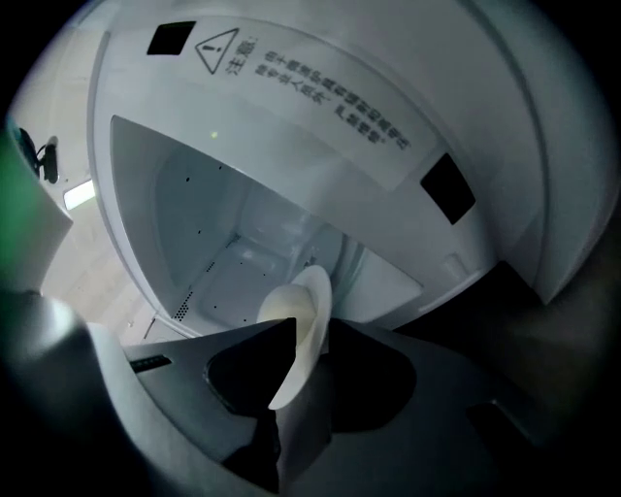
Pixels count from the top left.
estimated depth of pixel column 277, row 281 (centimetres): 36
depth margin pixel column 240, row 212 over pixel column 446, row 288 (centimetres): 27
pixel column 254, row 267 z-depth (centimetres): 35
pixel column 184, row 291 observed depth (centimetres): 21
depth at pixel column 276, row 281 (centimetres): 36
distance pixel column 278, row 253 to pixel column 240, row 212 (centimetres): 15
